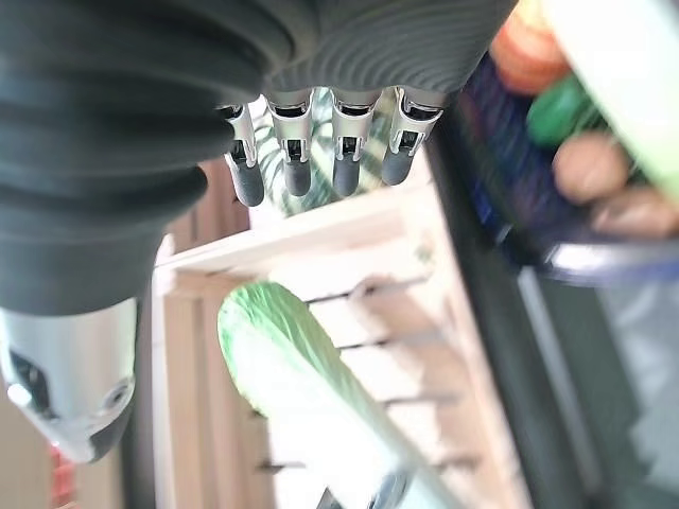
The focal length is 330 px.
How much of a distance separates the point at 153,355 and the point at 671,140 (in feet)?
2.00

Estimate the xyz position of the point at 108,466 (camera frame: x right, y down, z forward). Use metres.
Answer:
(-0.260, 0.242, 0.416)

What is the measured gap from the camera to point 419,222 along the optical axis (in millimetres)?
367

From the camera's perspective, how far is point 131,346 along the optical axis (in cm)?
8.0

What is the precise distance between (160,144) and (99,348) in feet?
0.14

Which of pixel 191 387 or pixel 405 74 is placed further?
pixel 191 387

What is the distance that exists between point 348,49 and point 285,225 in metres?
0.35

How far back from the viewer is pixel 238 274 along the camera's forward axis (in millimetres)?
549

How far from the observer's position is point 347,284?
52.7cm

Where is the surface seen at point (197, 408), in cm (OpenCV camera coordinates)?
(-17.5, 19.9, 48.2)

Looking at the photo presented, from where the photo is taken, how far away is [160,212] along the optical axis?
0.06 metres

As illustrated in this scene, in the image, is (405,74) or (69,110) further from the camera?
(405,74)

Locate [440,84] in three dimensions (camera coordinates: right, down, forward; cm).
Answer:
(3.3, -5.0, 9.2)

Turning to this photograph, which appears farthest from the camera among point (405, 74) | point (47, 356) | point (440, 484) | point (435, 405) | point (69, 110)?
point (435, 405)

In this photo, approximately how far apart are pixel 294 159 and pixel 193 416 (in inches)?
17.16

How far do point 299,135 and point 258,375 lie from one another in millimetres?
239

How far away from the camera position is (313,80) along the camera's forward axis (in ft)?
0.28

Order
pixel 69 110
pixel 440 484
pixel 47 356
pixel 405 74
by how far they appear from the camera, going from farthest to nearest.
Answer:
pixel 440 484, pixel 405 74, pixel 47 356, pixel 69 110

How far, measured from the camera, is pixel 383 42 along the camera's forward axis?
72 millimetres

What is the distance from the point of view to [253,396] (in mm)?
324

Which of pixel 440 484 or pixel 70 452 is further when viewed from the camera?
pixel 440 484

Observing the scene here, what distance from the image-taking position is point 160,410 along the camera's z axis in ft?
1.41

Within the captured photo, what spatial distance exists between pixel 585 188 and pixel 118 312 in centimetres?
53.7
